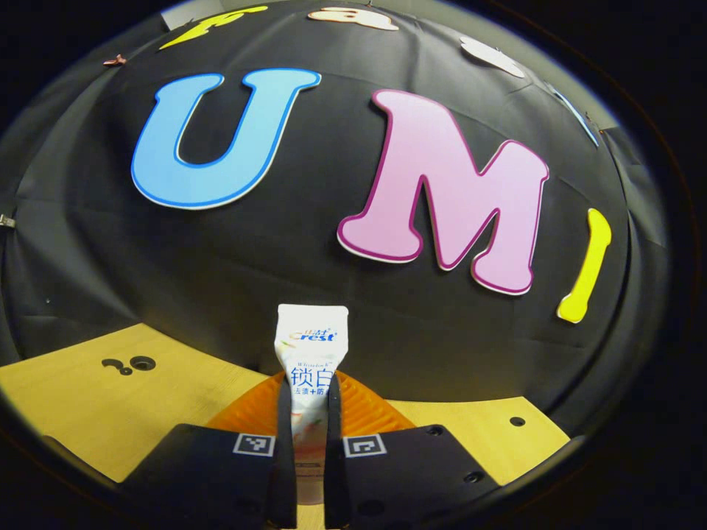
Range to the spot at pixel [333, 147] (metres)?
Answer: 0.278 metres
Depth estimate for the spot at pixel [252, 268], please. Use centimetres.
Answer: 31.4 centimetres
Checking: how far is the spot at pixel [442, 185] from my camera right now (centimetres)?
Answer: 29.2 centimetres
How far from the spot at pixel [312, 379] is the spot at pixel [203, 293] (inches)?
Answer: 12.2 inches
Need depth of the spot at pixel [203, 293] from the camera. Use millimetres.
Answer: 329 millimetres
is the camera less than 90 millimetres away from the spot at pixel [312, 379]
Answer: no
